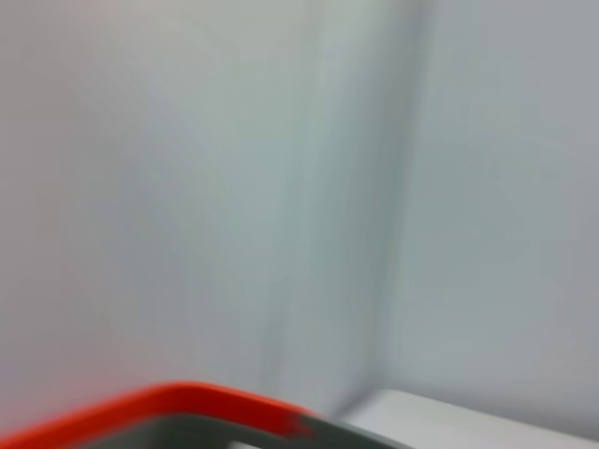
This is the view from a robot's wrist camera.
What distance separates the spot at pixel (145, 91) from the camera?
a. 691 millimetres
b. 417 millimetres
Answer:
b. 417 millimetres
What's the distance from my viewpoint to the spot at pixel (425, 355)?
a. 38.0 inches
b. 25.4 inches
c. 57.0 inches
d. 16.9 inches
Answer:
a. 38.0 inches
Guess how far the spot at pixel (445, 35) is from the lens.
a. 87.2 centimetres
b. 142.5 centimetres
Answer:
a. 87.2 centimetres
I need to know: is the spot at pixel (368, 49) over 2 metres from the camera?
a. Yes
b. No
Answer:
b. No
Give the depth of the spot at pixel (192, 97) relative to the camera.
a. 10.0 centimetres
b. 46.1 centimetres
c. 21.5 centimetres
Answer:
b. 46.1 centimetres
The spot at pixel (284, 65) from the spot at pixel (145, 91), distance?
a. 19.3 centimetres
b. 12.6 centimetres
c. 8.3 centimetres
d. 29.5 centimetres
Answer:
a. 19.3 centimetres
